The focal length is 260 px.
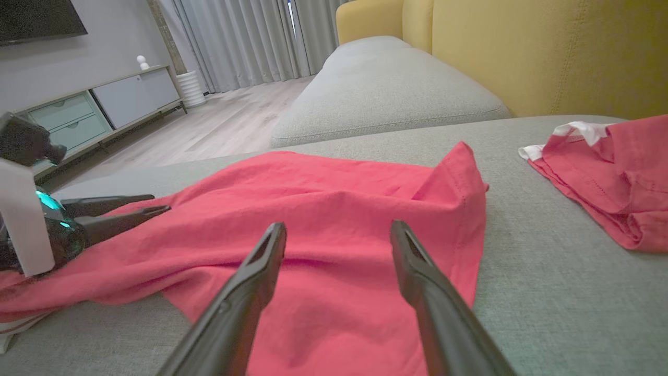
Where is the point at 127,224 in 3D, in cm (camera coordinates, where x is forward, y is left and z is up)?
(21.9, 18.0, -1.4)

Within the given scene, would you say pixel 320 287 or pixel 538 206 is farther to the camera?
pixel 538 206

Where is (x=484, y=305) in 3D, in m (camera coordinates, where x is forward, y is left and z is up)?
(0.146, -0.086, -0.056)

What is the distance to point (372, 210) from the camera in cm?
18.9

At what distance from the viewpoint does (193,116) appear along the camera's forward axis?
2580 millimetres

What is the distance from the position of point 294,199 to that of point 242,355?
0.145 metres

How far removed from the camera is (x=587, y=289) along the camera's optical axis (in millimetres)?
142

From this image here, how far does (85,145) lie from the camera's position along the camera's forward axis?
1722 millimetres

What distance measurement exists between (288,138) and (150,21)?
340.9 centimetres

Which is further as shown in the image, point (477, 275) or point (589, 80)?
point (589, 80)

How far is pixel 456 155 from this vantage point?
17.5 centimetres

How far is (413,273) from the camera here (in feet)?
0.261

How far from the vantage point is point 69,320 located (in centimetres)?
18.9

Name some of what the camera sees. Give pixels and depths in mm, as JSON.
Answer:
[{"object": "yellow backrest", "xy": [548, 52], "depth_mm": 434}]

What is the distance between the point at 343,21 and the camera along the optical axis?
229.2 centimetres

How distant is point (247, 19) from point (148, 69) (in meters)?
1.477

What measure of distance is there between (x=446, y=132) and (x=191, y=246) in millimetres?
336

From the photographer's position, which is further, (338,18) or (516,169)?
(338,18)
